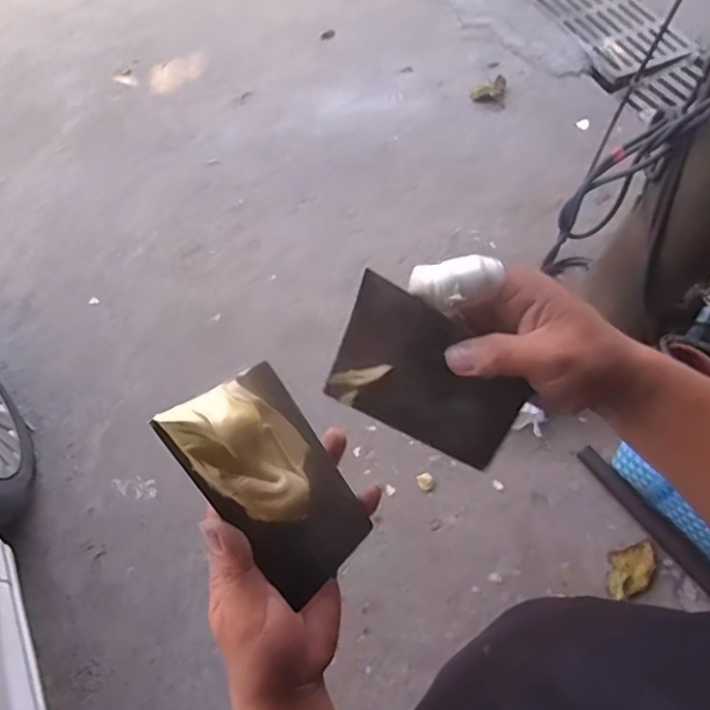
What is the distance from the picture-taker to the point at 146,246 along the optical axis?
1.954m

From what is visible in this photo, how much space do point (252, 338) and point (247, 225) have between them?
44.1 cm

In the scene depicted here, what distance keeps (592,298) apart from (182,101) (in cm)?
173.0

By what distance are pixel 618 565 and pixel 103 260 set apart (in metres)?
1.790

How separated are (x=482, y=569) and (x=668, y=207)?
887mm

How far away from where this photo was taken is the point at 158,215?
79.51 inches

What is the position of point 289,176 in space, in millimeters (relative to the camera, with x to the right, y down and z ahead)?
(-232, -621, 2082)

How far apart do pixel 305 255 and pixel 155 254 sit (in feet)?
1.686

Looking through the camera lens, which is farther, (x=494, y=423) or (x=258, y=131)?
(x=258, y=131)

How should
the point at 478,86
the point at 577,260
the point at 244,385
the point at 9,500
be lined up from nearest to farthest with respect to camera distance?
the point at 244,385
the point at 9,500
the point at 577,260
the point at 478,86

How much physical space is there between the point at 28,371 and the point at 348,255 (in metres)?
1.073

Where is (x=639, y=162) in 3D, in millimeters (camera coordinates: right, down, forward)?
(593, -394, 1253)

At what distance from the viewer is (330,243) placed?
77.29 inches

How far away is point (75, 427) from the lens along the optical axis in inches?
64.16

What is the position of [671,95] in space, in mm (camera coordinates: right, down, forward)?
(643, -522, 1239)

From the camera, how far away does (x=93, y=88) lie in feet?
8.004

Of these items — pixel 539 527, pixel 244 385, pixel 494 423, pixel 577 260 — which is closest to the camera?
pixel 244 385

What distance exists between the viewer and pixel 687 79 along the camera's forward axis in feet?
4.085

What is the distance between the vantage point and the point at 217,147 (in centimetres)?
215.8

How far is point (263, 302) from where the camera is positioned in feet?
6.036

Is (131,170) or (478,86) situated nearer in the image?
(131,170)

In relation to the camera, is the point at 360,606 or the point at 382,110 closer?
the point at 360,606

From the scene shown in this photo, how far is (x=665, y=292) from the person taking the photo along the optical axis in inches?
54.14
